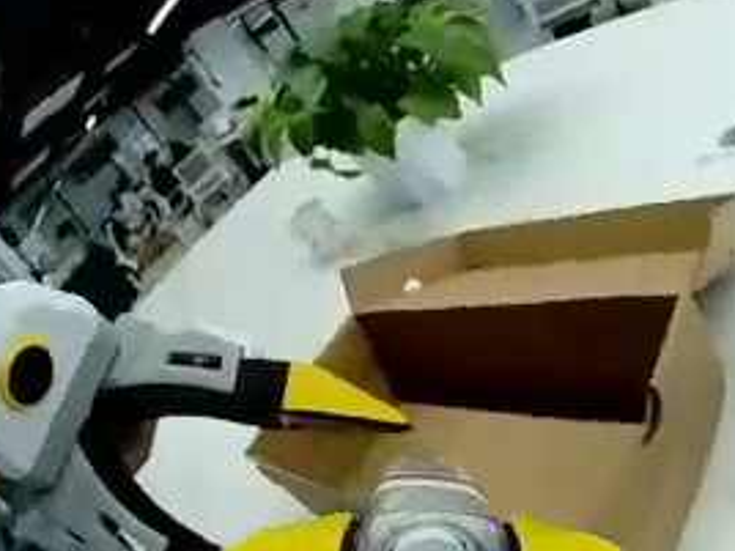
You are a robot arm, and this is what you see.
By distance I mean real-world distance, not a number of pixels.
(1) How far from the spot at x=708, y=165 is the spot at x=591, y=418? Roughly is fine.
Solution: 0.29 m.
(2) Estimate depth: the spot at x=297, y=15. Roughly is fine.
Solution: 5.65 m.
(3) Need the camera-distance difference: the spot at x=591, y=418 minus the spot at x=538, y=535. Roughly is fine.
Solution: 0.27 m.
